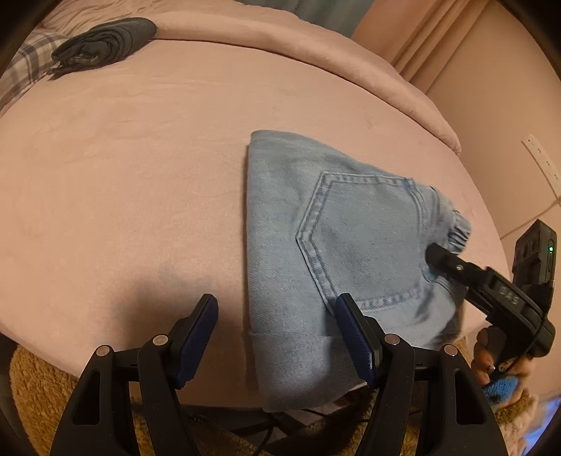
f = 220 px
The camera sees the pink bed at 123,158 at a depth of 138 millimeters.
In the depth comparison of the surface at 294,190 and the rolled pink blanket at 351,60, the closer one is the surface at 294,190.
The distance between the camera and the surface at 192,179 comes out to 153 millimeters.
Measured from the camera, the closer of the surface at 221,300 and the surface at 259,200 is the surface at 221,300.
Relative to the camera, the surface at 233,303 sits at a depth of 124 millimeters.
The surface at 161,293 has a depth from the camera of 110 millimeters.
